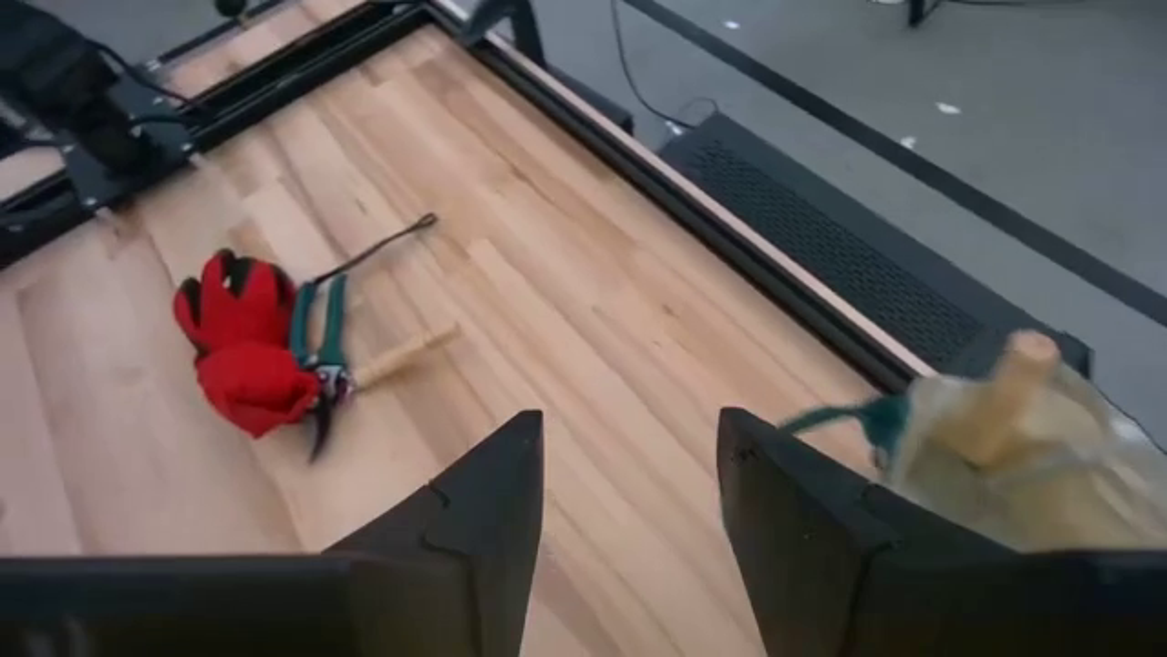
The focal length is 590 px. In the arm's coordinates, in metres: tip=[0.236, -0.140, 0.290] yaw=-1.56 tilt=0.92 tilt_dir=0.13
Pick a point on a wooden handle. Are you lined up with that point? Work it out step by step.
Wooden handle: pixel (1012, 393)
Going straight down, the gripper lands at: (667, 615)
Error right in the image ≈ 0.161 m
Error up in the image ≈ 0.073 m
Image right, in the arm's axes = (cos(yaw), sin(yaw)) = (cos(-1.56), sin(-1.56)) = (0.011, -1.000)
Image up, in the arm's axes = (-sin(yaw), cos(yaw)) = (1.000, 0.011)
Move = error right × image right + error up × image up = 0.161 × (0.011, -1.000) + 0.073 × (1.000, 0.011) = (0.075, -0.160) m
Target = tip + move = (0.236, -0.140) + (0.075, -0.160) = (0.311, -0.300) m
Length of the move = √(0.075² + (-0.160)²) = 0.177 m
Lined up (within 0.02 m)? 0.177 ≥ 0.02, so no
